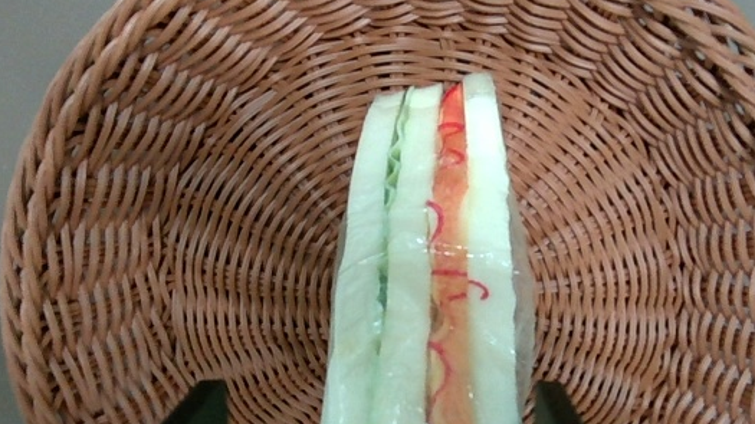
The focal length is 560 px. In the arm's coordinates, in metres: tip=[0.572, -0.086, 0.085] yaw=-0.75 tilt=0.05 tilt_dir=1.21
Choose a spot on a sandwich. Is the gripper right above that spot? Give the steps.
Sandwich: pixel (377, 408)
Spot straight below the gripper: (385, 392)
Error right in the picture ≈ 0.001 m
Error up in the picture ≈ 0.009 m (as if seen from straight overhead; perspective puts the point's pixel below the landing spot)
Picture right, in the arm's axes = (cos(yaw), sin(yaw)) = (cos(-0.75), sin(-0.75)) = (0.732, -0.682)
Picture up, in the arm's axes = (-sin(yaw), cos(yaw)) = (0.682, 0.732)
Move = error right * picture right + error up * picture up = 0.001 * (0.732, -0.682) + 0.009 * (0.682, 0.732) = (0.007, 0.006) m
Target = tip + move = (0.572, -0.086) + (0.007, 0.006) = (0.579, -0.080) m
Distance to move = sqrt(0.007^2 + 0.006^2) = 0.009 m
Lined up (within 0.02 m)? 0.009 < 0.02, so yes
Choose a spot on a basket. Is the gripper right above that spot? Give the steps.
Basket: pixel (179, 222)
Spot straight below the gripper: (385, 392)
Error right in the picture ≈ -0.093 m
Error up in the picture ≈ 0.041 m
Picture right, in the arm's axes = (cos(yaw), sin(yaw)) = (cos(-0.75), sin(-0.75)) = (0.732, -0.682)
Picture up, in the arm's axes = (-sin(yaw), cos(yaw)) = (0.682, 0.732)
Move = error right * picture right + error up * picture up = -0.093 * (0.732, -0.682) + 0.041 * (0.682, 0.732) = (-0.040, 0.093) m
Target = tip + move = (0.572, -0.086) + (-0.040, 0.093) = (0.532, 0.007) m
Distance to move = sqrt((-0.040)^2 + 0.093^2) = 0.101 m
Lined up (within 0.02 m)? 0.101 >= 0.02, so no
